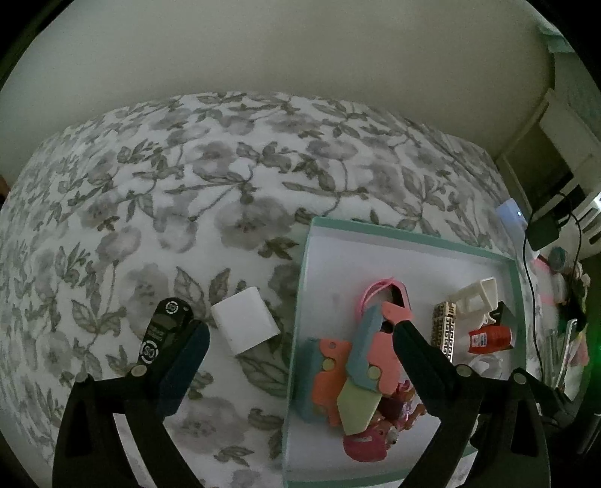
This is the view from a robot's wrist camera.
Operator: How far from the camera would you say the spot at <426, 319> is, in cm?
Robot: approx. 20.0 cm
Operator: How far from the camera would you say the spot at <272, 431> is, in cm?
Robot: approx. 15.1 cm
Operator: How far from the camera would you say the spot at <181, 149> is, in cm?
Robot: approx. 26.0 cm
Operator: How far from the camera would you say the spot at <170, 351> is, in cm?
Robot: approx. 7.6 cm
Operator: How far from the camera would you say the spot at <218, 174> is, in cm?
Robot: approx. 24.1 cm
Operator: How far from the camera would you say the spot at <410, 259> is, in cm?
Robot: approx. 22.5 cm
